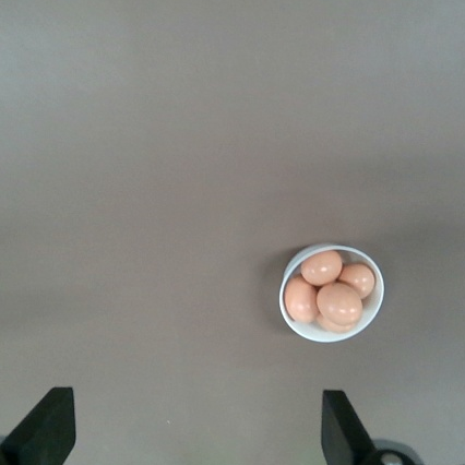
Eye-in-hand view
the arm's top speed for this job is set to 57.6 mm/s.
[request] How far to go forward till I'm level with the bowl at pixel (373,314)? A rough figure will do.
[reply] Around 32 centimetres
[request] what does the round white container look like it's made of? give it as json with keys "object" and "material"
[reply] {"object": "round white container", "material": "ceramic or plastic"}
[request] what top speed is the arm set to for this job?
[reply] the arm's top speed is set to 57.6 mm/s.
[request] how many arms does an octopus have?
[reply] eight arms
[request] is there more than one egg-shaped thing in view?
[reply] yes, there are several
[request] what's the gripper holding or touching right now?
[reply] the gripper isn't holding or touching anything, its fingers are open and empty.
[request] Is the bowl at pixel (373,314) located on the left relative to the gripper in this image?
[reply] No
